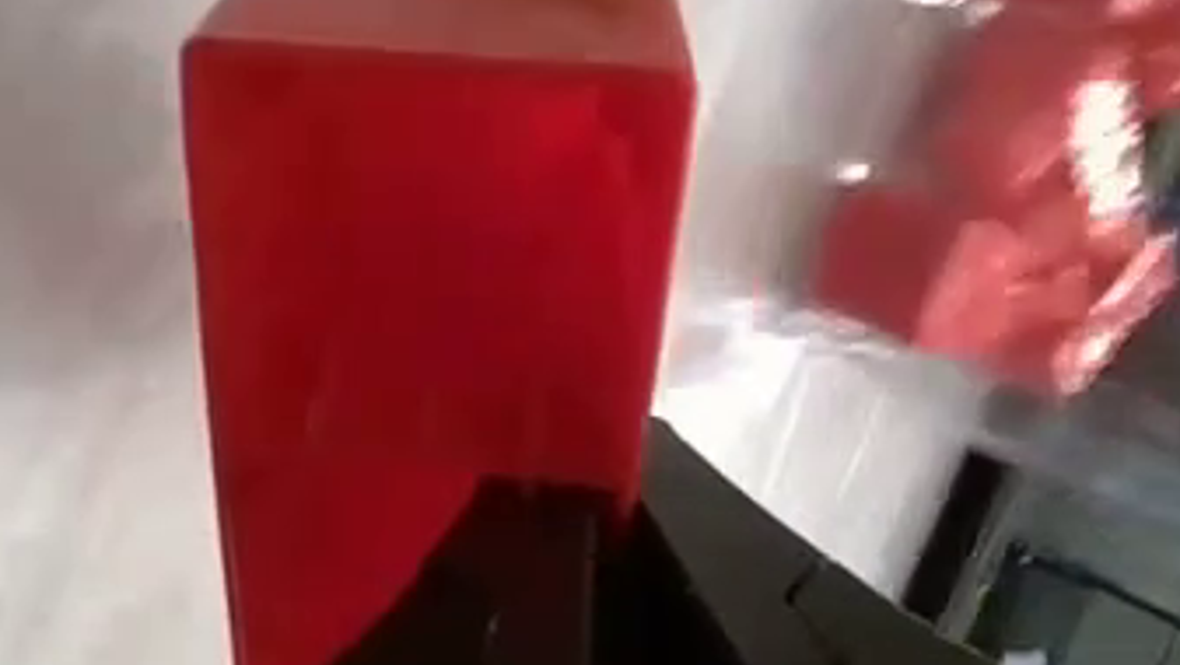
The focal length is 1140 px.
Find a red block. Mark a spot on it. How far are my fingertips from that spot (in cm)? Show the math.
Where the fingertips would meet: at (574, 490), depth ≈ 10.9 cm
Red block: at (439, 61), depth ≈ 8.2 cm
Forward = object depth - fingertip depth = 8.2 - 10.9 = -2.7 cm
Right of the fingertips ≈ -1.2 cm
Down from the fingertips ≈ -3.5 cm
Total distance = √(forward² + right² + down²) = √((-2.7)² + (-1.2)² + (-3.5)²) = 4.6 cm
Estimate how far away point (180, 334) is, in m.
0.190
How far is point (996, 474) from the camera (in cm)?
38.8
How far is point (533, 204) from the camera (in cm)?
8.6
